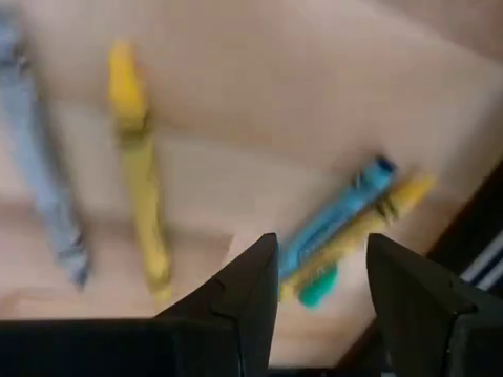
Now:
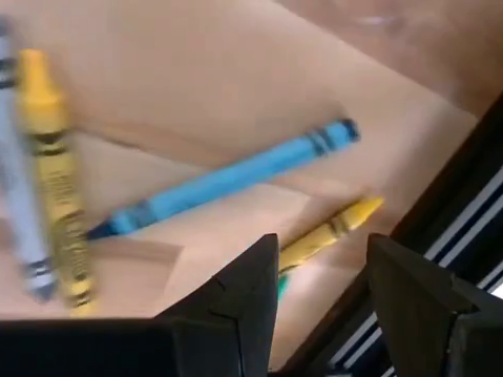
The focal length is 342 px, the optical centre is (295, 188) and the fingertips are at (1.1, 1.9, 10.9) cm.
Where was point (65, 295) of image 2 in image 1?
[149, 280]
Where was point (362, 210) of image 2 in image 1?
[411, 193]
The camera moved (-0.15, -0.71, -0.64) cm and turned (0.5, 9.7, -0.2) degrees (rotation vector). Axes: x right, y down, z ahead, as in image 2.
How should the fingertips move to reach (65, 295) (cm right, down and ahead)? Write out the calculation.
Same point in image 1: (149, 280)
Lens distortion: small
Without the rotation = (149, 280) rotated by (-0.5, -9.7, 0.2) degrees = (74, 291)
Parallax in x = 74 - 65 = 9 px, too small to triangulate
Depth by eye ≈ 12.5 cm
Right of the camera = (x - centre x) · depth / focal length = (65 - 295) · 12.5 / 342 = -8.4 cm
Down from the camera = (y - centre y) · depth / focal length = (295 - 188) · 12.5 / 342 = 3.9 cm
Offset = (right, down, depth) - fingertips = (-8.4, 3.9, 12.5) - (1.1, 1.9, 10.9) = (-9.5, 2.0, 1.6) cm
Is that point where the fingertips would close? no
